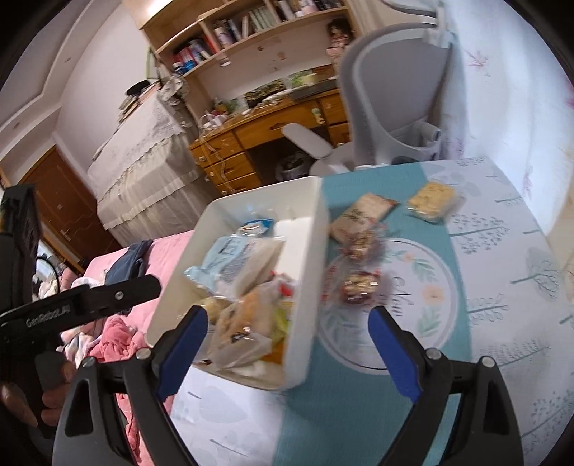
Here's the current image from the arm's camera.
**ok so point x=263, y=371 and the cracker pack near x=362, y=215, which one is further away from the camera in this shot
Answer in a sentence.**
Measured from the camera, the farther of point x=263, y=371 and the cracker pack near x=362, y=215 is the cracker pack near x=362, y=215.

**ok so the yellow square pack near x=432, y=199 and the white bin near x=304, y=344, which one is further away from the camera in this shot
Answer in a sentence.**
Measured from the camera, the farther of the yellow square pack near x=432, y=199 and the white bin near x=304, y=344 is the yellow square pack.

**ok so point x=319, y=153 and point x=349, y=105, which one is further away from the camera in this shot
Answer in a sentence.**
Measured from the camera, the farther of point x=319, y=153 and point x=349, y=105 is point x=319, y=153.

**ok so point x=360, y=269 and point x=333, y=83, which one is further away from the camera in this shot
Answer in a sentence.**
Measured from the camera, the farther of point x=360, y=269 and point x=333, y=83 is point x=333, y=83.

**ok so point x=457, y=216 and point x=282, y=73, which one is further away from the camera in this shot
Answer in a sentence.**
Measured from the camera, the farther of point x=457, y=216 and point x=282, y=73 is point x=282, y=73.

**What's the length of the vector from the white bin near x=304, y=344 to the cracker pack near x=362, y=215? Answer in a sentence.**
As the crow flies, the white bin near x=304, y=344 to the cracker pack near x=362, y=215 is 232mm.

